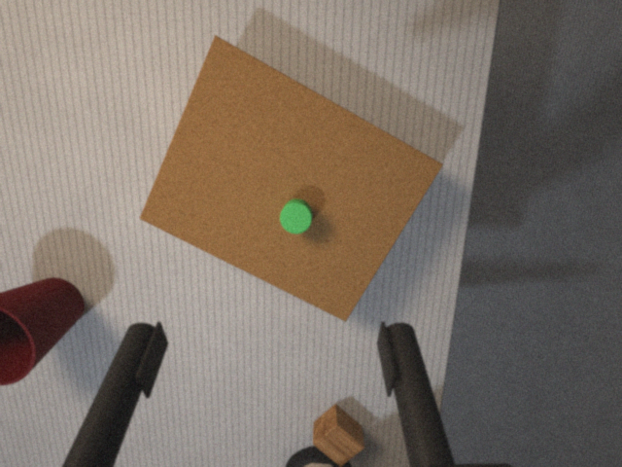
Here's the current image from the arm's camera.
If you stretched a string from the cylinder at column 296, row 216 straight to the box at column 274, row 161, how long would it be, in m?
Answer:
0.053
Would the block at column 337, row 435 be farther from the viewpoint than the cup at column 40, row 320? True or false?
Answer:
True.
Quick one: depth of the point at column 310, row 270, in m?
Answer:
0.329
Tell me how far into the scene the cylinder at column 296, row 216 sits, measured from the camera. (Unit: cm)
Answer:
29.5
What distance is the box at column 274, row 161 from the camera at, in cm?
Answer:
30.5
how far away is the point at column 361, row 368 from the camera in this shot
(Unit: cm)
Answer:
41.9
